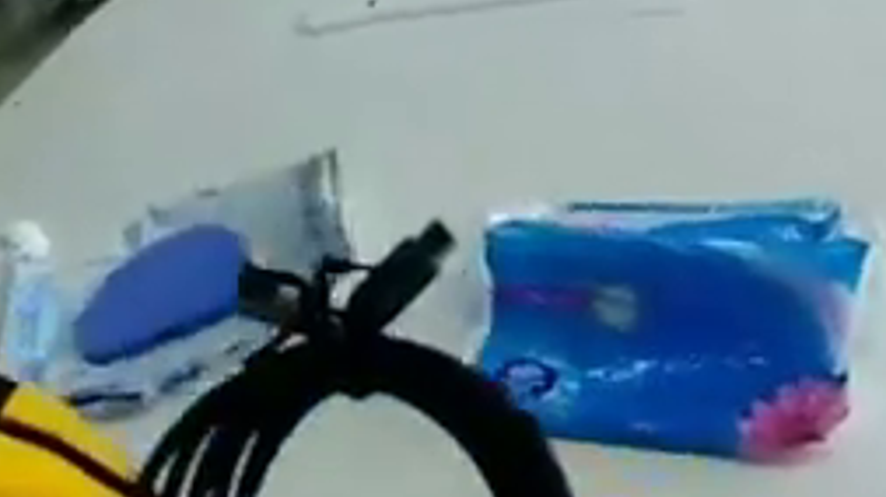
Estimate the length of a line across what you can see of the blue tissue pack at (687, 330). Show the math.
Physical size ≈ 12.4 cm
Opposite edges: (488, 330), (849, 330)
Apparent size = 849 − 488 = 361 px
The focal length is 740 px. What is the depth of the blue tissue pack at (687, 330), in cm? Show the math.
Distance from the camera = focal length × physical size ÷ apparent size = 740 × 12.4 ÷ 361 = 25.4 cm
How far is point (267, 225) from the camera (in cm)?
34.1
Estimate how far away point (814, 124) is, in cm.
32.7
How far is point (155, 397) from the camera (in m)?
0.282
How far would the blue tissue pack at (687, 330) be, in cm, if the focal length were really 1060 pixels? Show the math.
Distance from the camera = focal length × physical size ÷ apparent size = 1060 × 12.4 ÷ 361 = 36.4 cm
